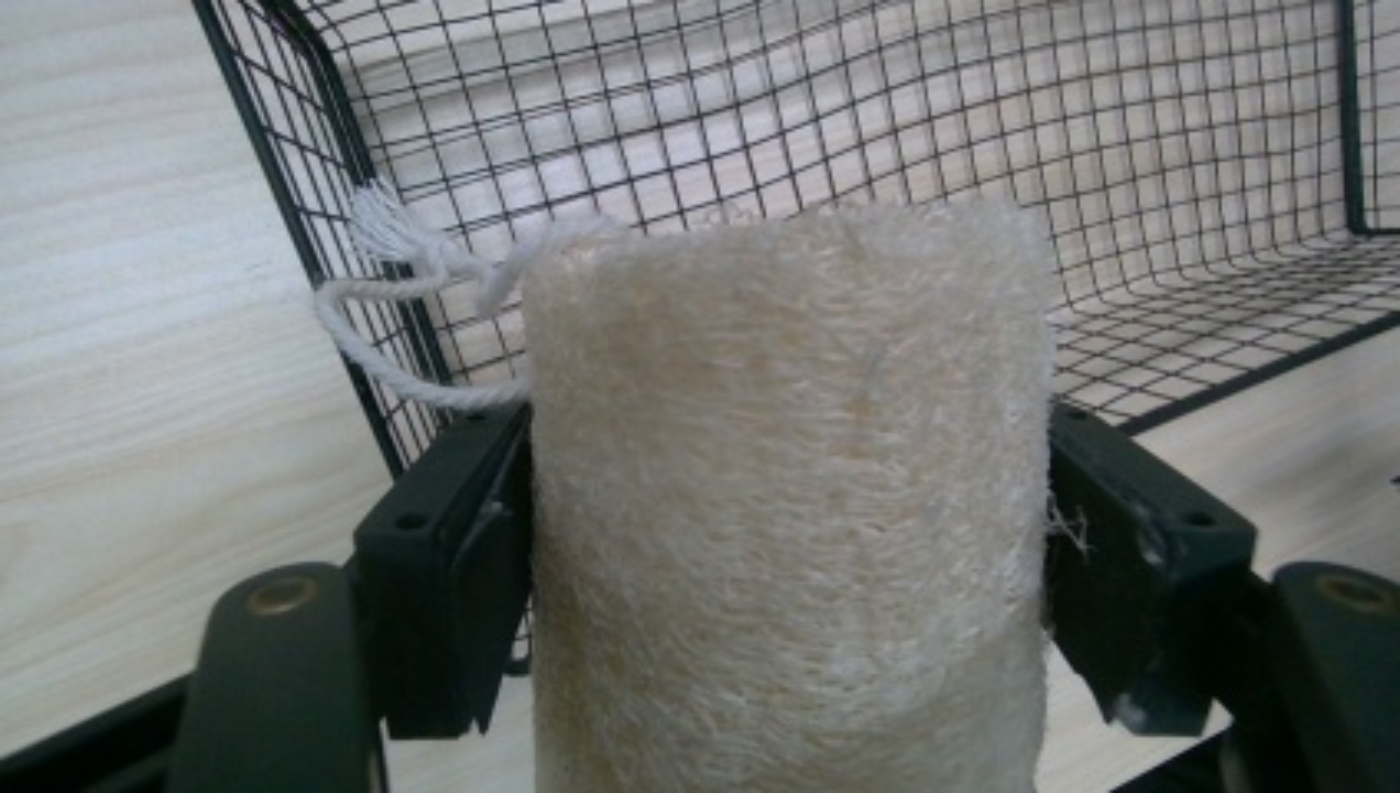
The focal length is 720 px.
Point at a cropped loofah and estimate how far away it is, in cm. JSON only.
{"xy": [790, 497], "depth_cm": 6.6}
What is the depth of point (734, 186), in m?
0.224
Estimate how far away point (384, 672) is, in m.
0.067
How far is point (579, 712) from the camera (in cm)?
7.7
